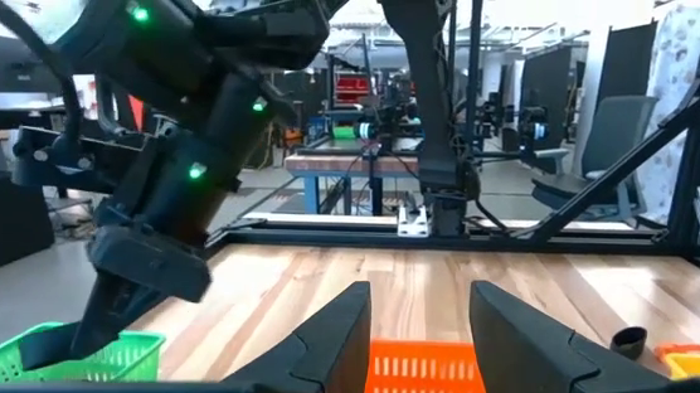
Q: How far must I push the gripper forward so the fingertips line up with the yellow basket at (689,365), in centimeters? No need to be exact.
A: Approx. 14 centimeters.
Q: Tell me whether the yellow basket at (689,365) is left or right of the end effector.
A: Looks like right.
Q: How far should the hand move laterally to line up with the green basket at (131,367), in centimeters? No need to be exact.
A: 19 centimeters left, more or less.
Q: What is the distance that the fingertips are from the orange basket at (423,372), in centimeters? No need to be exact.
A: Around 21 centimeters to the orange basket at (423,372).
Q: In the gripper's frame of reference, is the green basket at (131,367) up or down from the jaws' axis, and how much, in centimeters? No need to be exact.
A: It's 13 centimeters down.
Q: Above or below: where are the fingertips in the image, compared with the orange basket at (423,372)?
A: The fingertips appear above the orange basket at (423,372) in the image.
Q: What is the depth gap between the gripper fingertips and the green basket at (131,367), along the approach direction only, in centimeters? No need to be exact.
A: Approximately 14 centimeters.
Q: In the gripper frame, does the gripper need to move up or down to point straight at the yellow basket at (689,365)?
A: Shift down.
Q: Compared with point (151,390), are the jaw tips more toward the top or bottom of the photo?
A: The jaw tips are nearer the top of the photo than point (151,390).
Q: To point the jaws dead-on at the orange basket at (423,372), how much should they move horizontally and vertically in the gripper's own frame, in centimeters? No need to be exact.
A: You'd move 2 centimeters right and 15 centimeters down.
